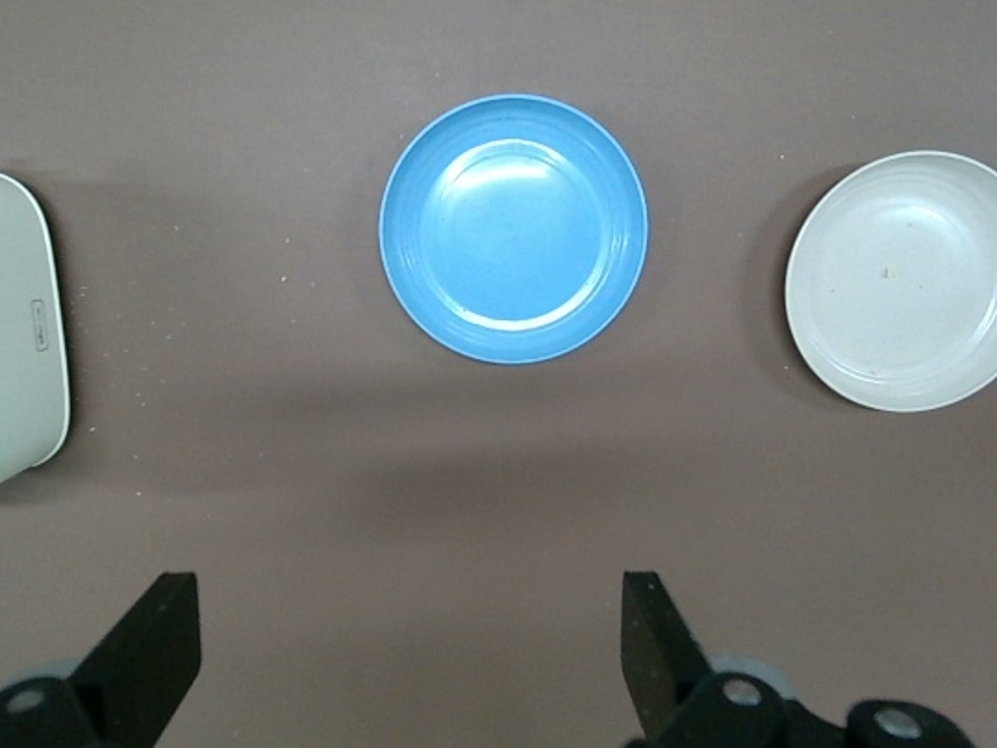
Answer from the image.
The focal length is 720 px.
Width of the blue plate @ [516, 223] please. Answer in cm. Best guess: 20 centimetres.
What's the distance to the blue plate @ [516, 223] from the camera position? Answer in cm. Somewhere near 55 centimetres.
